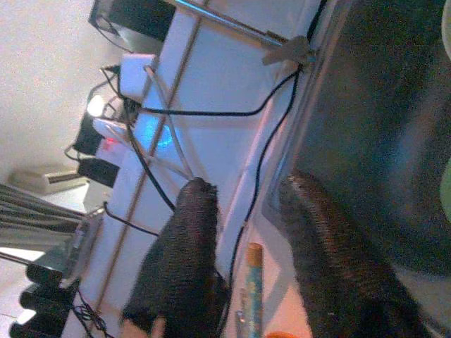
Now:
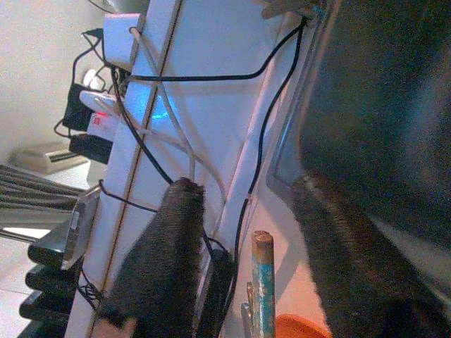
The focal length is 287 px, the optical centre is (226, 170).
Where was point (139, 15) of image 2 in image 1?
[153, 55]
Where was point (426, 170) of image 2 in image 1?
[408, 206]
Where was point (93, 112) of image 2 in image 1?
[103, 138]
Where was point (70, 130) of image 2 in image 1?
[80, 154]
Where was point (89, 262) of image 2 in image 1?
[85, 283]
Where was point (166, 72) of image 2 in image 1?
[174, 106]
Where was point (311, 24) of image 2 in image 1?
[306, 71]
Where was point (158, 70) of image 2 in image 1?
[166, 104]
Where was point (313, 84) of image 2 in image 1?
[307, 123]
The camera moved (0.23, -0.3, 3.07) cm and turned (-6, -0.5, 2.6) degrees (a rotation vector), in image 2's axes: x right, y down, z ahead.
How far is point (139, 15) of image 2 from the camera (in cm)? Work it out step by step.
Same point in image 1: (153, 55)
Lens distortion: small
With the camera's turn undone = (153, 55) rotated by (6, 0.5, -2.6) degrees = (146, 22)
Shift in x = 146 − 139 = 7 px, too small to triangulate
Estimated depth ≈ 39.1 cm
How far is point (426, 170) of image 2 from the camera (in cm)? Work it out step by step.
Same point in image 1: (408, 206)
Lens distortion: small
With the camera's turn undone = (408, 206) rotated by (6, 0.5, -2.6) degrees = (411, 168)
Shift in x = 411 − 426 = -15 px
Pixels from centre = 411 − 226 = 185 px
Depth = (focal length × move right − pixels from centre × move ahead) ÷ shift = (287 × 0.23 − 185 × 3.07) ÷ (-15) = (66.01 − 567.95) ÷ (-15) = -501.94 ÷ (-15) = 33.5 cm
